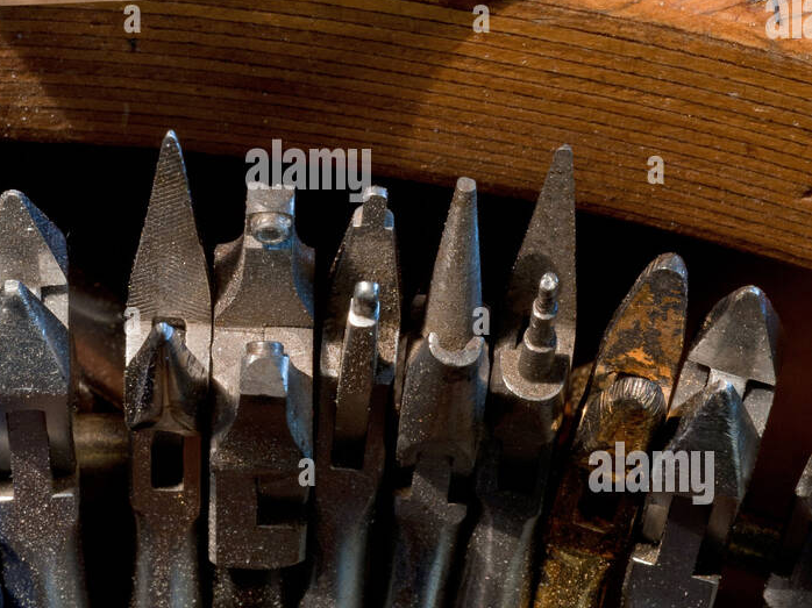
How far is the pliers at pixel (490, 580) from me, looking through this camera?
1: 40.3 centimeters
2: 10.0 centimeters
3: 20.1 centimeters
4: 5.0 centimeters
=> 1
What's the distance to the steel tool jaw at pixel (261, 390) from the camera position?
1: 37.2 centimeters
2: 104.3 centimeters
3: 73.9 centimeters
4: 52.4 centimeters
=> 1
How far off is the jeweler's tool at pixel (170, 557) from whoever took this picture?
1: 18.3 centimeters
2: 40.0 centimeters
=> 2
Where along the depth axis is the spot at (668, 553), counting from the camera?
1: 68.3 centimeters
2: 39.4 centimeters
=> 2
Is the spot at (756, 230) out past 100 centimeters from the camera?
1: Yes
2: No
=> 2
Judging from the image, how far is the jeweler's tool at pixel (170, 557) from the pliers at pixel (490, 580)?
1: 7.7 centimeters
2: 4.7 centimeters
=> 2
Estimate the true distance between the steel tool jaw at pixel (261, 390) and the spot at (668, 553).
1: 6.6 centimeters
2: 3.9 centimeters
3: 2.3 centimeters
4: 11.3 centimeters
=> 1
